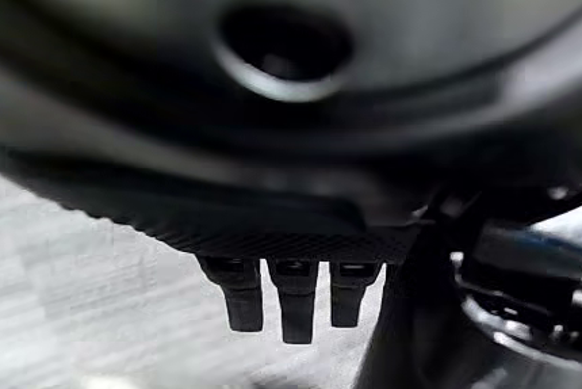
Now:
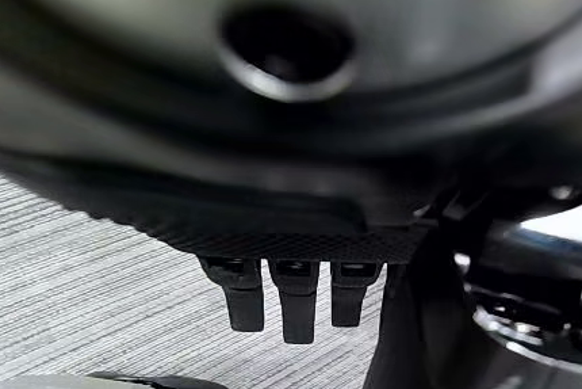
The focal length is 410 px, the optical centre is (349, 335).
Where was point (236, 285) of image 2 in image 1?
on the gripper
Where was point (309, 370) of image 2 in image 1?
out of view
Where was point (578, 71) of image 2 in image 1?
on the gripper
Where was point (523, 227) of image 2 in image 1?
moved
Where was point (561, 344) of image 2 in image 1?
on the gripper
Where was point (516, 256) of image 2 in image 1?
on the gripper
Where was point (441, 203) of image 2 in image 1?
on the gripper
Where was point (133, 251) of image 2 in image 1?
hidden
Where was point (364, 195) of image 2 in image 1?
on the gripper
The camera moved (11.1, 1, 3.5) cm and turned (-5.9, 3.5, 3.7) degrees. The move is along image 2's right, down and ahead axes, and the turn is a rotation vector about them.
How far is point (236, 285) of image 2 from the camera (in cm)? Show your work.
Same point in image 1: it moves with the camera, so can't triangulate
Depth ≈ 13.2 cm
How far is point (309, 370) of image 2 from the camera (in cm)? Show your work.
Same point in image 1: out of view, so can't triangulate
Depth ≈ 67.5 cm
